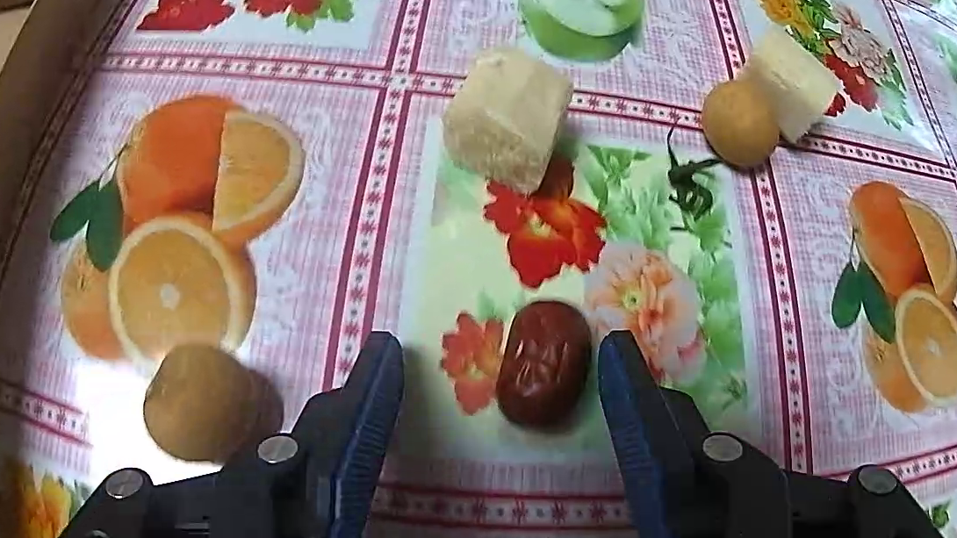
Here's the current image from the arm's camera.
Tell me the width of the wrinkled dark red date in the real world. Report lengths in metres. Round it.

0.02 m.

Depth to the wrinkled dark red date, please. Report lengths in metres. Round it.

0.11 m.

